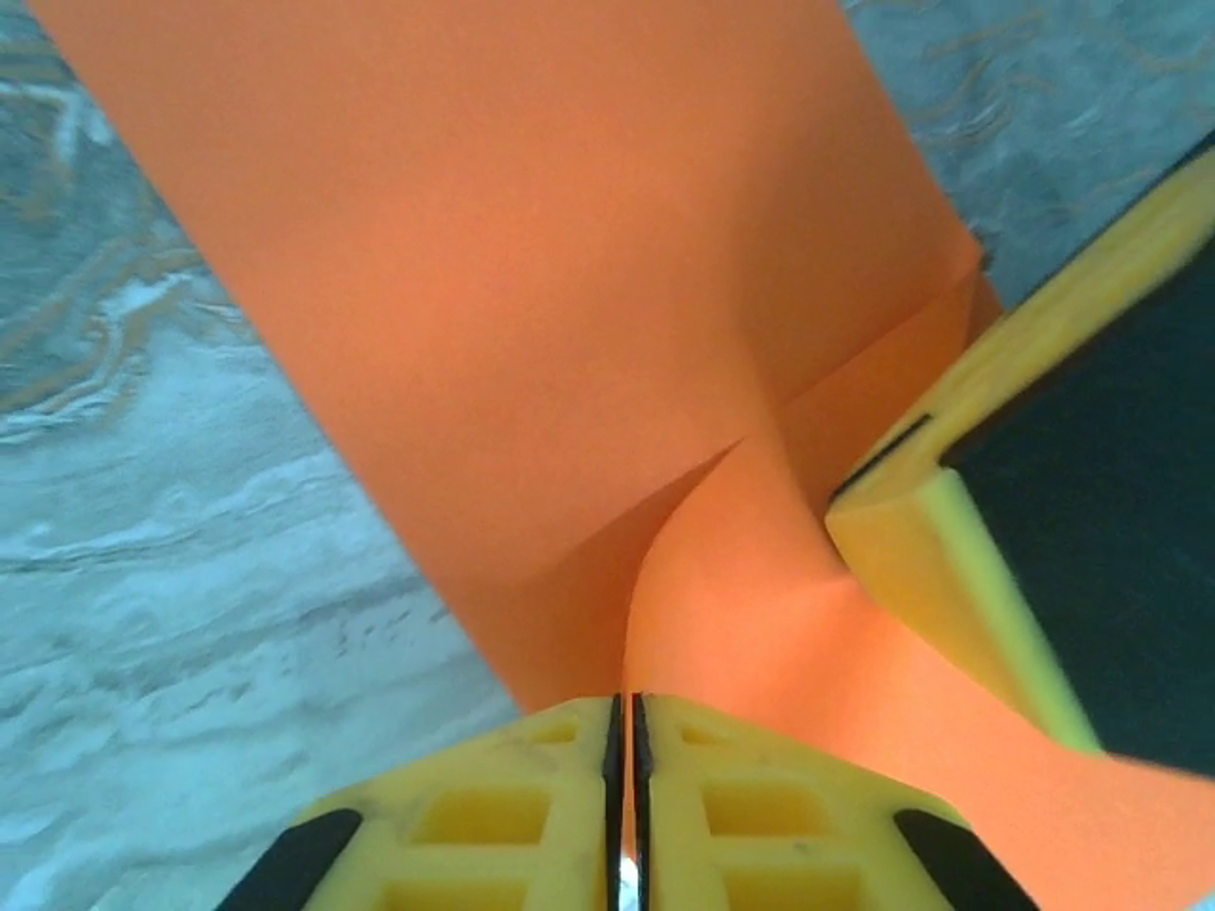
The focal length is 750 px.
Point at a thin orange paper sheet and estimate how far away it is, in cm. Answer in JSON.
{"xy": [600, 274], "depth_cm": 10.5}
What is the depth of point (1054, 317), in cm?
7.9
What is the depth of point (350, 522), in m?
0.101
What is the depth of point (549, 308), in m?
0.104
